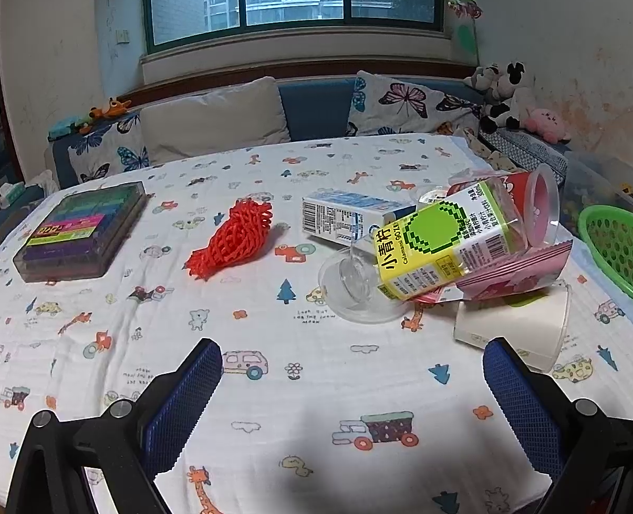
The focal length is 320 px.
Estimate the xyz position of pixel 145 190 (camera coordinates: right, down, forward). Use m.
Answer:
(-0.299, -0.112, 0.497)

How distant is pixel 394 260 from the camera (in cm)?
23.2

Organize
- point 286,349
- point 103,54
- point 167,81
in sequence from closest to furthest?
point 286,349 → point 103,54 → point 167,81

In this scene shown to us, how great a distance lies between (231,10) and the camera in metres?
1.61

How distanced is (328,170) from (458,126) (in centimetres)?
99.1

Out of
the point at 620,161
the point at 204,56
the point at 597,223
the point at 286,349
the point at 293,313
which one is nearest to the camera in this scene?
the point at 286,349

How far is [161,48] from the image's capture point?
164.6 centimetres

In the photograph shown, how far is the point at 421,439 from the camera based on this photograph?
7.20 inches

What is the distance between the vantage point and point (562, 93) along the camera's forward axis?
3.085 ft

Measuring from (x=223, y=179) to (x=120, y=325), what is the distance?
0.33 m

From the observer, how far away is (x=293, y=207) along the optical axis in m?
0.44

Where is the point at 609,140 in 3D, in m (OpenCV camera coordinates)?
(1.071, -0.435, 0.769)

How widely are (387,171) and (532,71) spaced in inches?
50.02

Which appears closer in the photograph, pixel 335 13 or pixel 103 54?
pixel 103 54

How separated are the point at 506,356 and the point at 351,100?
1.36m

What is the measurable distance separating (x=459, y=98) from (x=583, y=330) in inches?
55.37

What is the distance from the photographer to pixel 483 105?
4.177 feet

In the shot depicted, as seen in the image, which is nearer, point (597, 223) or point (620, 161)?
point (597, 223)

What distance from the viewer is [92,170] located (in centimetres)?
115.3

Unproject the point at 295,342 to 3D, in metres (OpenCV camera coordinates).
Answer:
(-0.018, 0.070, 0.260)

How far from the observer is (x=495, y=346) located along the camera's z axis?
0.10 metres

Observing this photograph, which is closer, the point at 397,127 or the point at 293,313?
the point at 293,313

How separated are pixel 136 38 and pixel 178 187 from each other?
1807 millimetres
